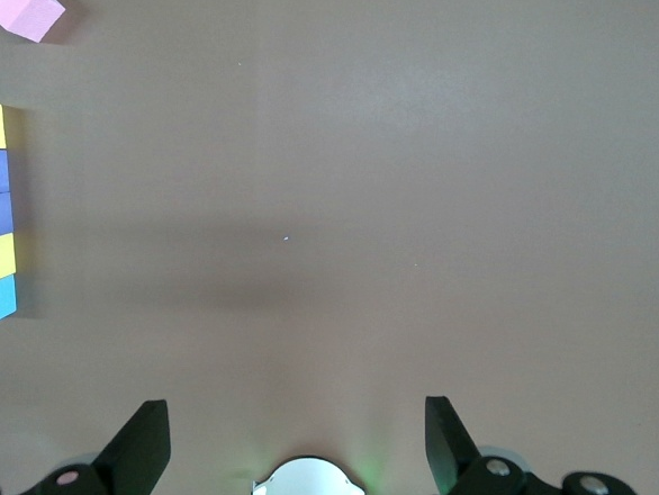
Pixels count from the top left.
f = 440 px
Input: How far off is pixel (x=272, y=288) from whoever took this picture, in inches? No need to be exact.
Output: 26 inches
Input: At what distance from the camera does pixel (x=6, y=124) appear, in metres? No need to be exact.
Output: 0.60 metres
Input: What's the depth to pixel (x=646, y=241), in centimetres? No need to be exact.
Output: 64 centimetres
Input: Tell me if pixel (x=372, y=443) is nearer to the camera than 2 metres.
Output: Yes
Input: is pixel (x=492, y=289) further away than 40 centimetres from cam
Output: Yes
